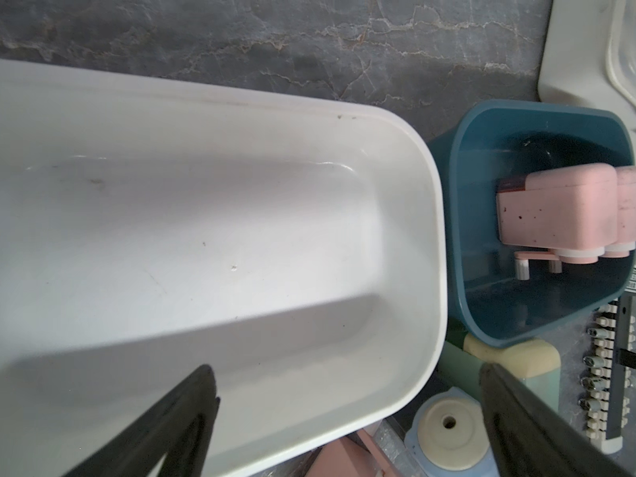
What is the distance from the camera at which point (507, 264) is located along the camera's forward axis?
265 millimetres

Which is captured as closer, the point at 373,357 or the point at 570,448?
the point at 570,448

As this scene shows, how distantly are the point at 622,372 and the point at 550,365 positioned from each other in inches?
12.03

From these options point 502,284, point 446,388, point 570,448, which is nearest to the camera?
point 570,448

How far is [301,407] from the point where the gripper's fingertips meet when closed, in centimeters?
7.7

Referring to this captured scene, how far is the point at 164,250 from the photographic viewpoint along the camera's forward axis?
0.171 m

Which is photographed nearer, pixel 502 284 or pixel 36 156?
pixel 36 156

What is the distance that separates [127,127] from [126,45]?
0.221ft

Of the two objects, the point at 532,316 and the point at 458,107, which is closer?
the point at 532,316

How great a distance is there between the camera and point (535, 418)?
0.208ft

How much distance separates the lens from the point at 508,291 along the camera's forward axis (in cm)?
25.6

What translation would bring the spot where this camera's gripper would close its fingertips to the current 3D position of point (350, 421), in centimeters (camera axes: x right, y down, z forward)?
(0.8, 4.3, 4.7)

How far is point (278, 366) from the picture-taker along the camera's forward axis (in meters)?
0.193

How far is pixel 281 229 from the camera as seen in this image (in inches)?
7.55

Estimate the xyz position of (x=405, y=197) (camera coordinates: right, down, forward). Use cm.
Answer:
(6.2, -2.7, 18.0)

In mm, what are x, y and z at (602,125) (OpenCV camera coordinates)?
(269, -101, 223)

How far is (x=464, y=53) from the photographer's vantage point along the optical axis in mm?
241

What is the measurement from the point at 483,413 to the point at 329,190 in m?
0.153

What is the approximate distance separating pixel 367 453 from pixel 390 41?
30.7cm

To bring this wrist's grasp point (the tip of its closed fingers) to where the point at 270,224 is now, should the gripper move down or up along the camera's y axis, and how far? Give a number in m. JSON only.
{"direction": "up", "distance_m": 0.057}

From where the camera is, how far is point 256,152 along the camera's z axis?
0.575 ft

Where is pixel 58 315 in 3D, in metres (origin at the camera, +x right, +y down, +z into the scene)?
(-0.137, 0.038, 0.159)

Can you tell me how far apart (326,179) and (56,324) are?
0.570ft

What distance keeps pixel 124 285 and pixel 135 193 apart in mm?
50

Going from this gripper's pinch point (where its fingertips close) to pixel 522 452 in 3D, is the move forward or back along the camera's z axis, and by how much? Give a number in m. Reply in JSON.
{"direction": "back", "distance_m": 0.029}

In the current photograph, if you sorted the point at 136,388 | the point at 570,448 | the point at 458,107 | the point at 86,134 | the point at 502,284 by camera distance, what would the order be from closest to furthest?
the point at 570,448, the point at 86,134, the point at 136,388, the point at 458,107, the point at 502,284

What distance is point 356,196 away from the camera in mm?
208
